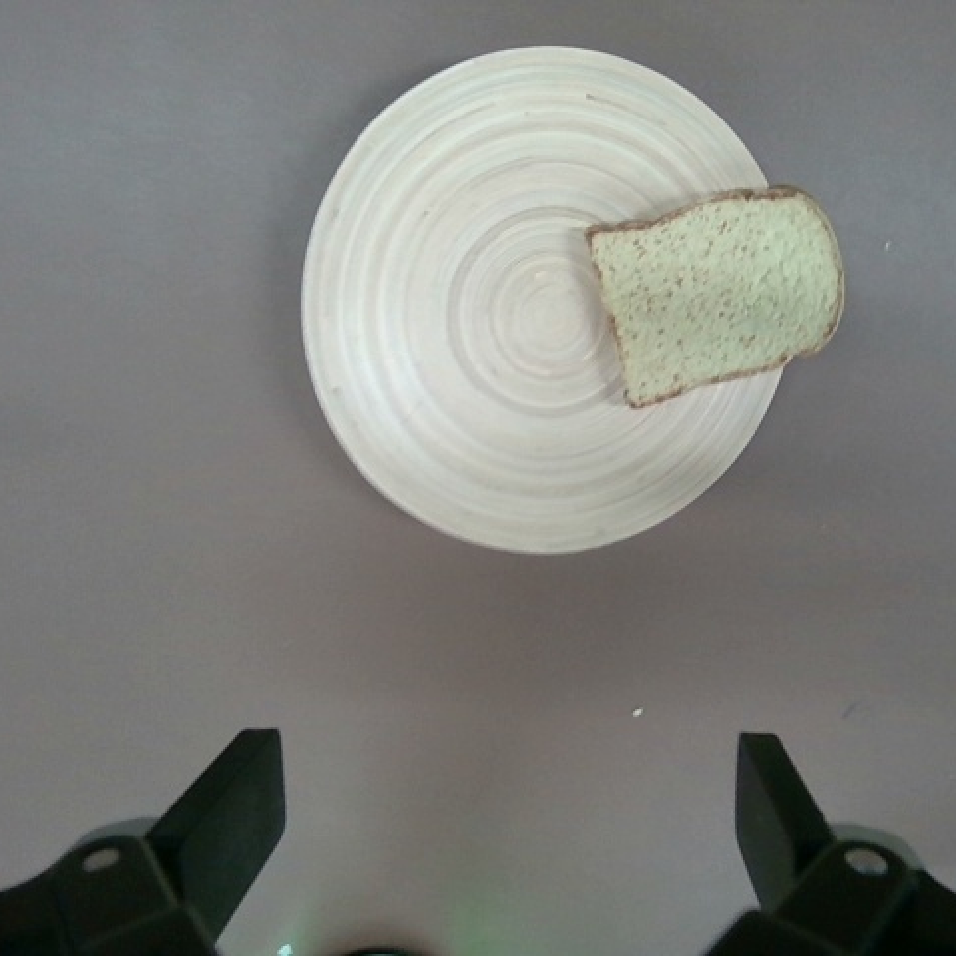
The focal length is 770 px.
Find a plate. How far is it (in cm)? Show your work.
Pixel: (455, 339)
Edges: (521, 49), (552, 552)
Span in pixels = √((552 − 521)² + (552 − 49)²) = 504 px
True span ≈ 30.2 cm
Distance from the camera = focal length × true span / span in pixels = 770 × 30.2 / 504 = 46.1 cm
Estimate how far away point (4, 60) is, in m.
0.418
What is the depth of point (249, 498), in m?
0.519
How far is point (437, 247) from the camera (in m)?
0.471
